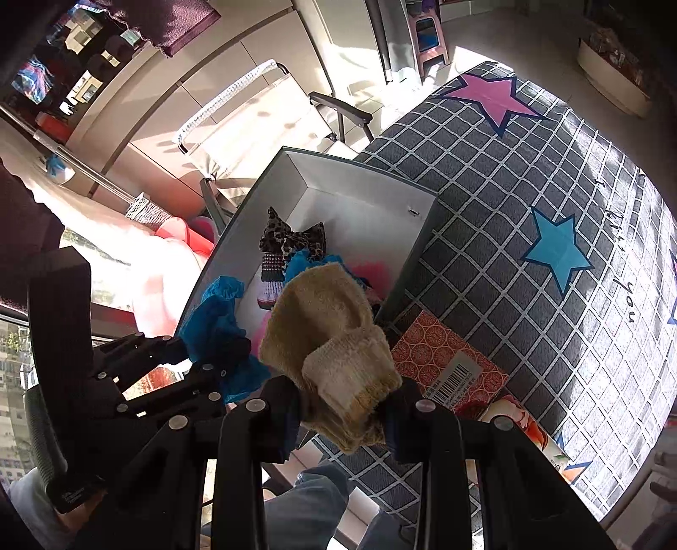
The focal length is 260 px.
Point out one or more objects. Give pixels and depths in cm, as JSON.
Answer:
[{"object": "folded tan fleece sock", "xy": [326, 322], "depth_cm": 9.9}, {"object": "barcode", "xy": [452, 381], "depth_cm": 14.6}]

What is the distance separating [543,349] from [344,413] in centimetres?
30.7

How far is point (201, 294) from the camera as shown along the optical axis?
11.38 inches

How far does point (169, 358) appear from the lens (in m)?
0.15

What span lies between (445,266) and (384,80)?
4.538 ft

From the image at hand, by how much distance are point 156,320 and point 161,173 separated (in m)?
0.61

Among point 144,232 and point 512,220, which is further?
point 144,232

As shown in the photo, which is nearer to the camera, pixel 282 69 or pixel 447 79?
pixel 282 69

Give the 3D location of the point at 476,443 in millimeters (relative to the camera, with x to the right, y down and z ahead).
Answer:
(42, 48, 63)

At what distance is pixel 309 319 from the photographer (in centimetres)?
10.1

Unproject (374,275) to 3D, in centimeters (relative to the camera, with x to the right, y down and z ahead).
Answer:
(4.0, -1.7, 31.3)

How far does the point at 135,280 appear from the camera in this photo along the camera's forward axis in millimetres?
686

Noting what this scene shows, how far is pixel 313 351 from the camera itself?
0.10 m

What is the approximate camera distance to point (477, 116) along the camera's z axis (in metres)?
0.34

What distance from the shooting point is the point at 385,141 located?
366 millimetres

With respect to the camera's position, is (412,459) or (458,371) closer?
(412,459)

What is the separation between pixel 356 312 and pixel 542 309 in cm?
29.8

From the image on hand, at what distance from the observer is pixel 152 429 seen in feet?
0.29
